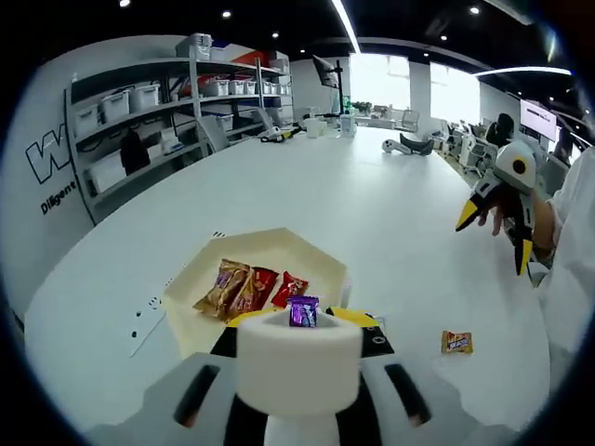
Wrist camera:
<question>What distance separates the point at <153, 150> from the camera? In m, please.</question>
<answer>It's about 1.568 m away.</answer>
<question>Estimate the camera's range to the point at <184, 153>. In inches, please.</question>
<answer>About 84.8 in from the camera.</answer>
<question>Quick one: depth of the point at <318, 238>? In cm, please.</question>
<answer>30.8 cm from the camera.</answer>
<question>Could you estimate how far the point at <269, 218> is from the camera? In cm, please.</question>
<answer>Roughly 36.5 cm.</answer>
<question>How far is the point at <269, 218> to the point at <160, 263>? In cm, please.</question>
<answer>Roughly 22.0 cm.</answer>
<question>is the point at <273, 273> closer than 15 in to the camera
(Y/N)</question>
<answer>Y</answer>
